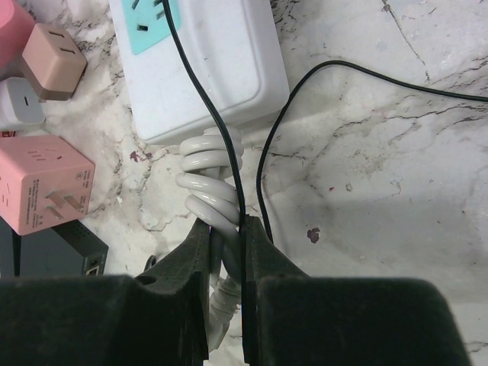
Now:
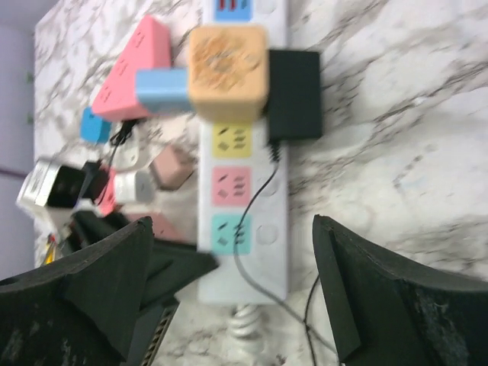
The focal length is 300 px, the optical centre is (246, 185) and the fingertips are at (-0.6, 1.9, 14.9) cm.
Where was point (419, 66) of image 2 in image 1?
out of view
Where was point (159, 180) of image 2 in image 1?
[37, 83]
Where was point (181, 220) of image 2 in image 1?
[89, 139]
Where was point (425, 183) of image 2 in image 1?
out of view
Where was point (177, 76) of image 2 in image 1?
out of view
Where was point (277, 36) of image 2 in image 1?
out of view
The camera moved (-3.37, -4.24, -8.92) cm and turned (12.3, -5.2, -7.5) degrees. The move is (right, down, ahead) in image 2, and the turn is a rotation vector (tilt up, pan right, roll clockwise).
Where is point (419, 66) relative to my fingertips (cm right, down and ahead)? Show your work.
Match in image 1: out of view, so can't triangulate
Estimated depth ~ 22.8 cm
Right of the camera ~ 13.4 cm
Down from the camera ~ -9.1 cm
Offset = (right, down, depth) - fingertips = (13.4, -9.1, 22.8) - (-0.6, 1.9, 14.9) = (14.0, -11.0, 7.9) cm
Between the fingers? no
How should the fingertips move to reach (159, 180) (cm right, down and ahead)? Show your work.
Match in image 1: (37, 83)
Lens distortion: small
Without the rotation = (37, 83) rotated by (-12.3, 5.2, 7.5) degrees = (94, 133)
Shift in x = 94 - 159 = -65 px
Pixels from centre = 94 - 246 = -152 px
Depth = (focal length * move right - pixels from centre * move ahead) / shift = (300 * (-3.37) - (-152) * (-8.92)) / (-65) = (-1011 - 1355.84) / (-65) = -2366.84 / (-65) = 36.4 cm
Right of the camera = (x - centre x) * depth / focal length = (159 - 246) * 36.4 / 300 = -10.6 cm
Down from the camera = (y - centre y) * depth / focal length = (180 - 185) * 36.4 / 300 = -0.6 cm
Offset = (right, down, depth) - fingertips = (-10.6, -0.6, 36.4) - (-0.6, 1.9, 14.9) = (-10.0, -2.5, 21.5) cm
Between the fingers? no
